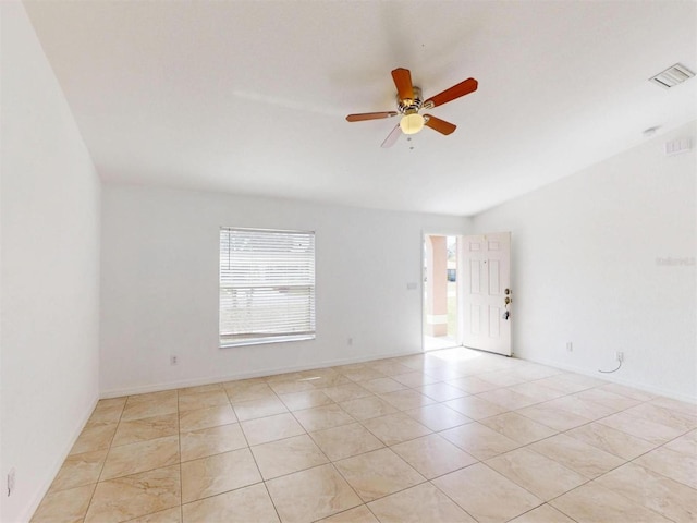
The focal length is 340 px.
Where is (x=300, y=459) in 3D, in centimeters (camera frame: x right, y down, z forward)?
(-36, 149, 259)

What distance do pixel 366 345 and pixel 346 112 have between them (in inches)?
140

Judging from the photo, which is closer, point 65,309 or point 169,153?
point 65,309

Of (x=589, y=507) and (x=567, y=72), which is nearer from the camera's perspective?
(x=589, y=507)

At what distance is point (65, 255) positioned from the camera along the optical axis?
2.60 meters

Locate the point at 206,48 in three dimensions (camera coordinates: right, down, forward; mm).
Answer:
(-871, -1305, 2109)

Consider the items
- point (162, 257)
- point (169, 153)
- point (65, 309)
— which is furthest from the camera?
point (162, 257)

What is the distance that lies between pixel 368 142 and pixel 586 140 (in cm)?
248

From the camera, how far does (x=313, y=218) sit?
4.96 m

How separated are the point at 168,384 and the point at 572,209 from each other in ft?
18.7

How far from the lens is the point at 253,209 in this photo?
15.0 ft

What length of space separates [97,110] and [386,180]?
297cm

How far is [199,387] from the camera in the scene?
4.18m

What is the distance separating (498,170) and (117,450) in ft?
16.0

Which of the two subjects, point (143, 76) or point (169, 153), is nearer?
point (143, 76)

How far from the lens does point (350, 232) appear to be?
5.24 m

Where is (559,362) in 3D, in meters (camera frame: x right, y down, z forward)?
(3.03, 1.45, 4.94)

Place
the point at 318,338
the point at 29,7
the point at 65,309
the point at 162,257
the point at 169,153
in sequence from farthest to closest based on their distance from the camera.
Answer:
the point at 318,338, the point at 162,257, the point at 169,153, the point at 65,309, the point at 29,7

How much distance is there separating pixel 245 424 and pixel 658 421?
3.86 m

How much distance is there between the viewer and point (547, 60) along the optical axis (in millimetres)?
2494

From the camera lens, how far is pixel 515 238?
5.58 meters

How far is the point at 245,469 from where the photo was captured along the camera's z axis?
246cm

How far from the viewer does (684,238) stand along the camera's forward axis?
373 centimetres
